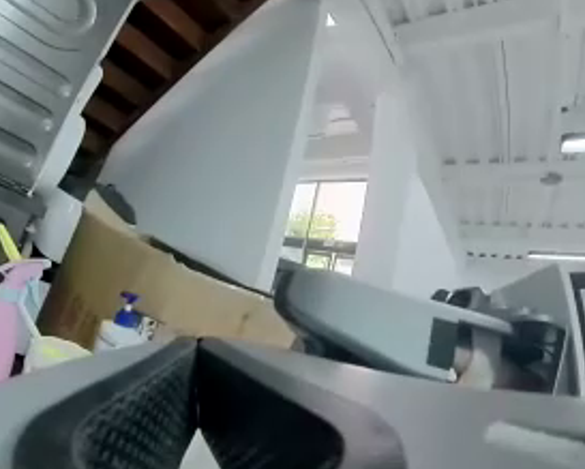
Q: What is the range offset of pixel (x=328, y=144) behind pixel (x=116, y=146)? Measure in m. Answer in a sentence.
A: Along the depth axis, pixel (x=328, y=144) lies beyond pixel (x=116, y=146) by 1.04 metres.
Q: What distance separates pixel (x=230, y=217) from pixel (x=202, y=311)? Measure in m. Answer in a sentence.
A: Measured point to point, pixel (x=230, y=217) and pixel (x=202, y=311) are 0.76 metres apart.
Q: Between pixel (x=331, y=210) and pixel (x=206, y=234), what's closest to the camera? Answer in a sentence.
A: Checking pixel (x=331, y=210) against pixel (x=206, y=234), the one with less depth is pixel (x=206, y=234).
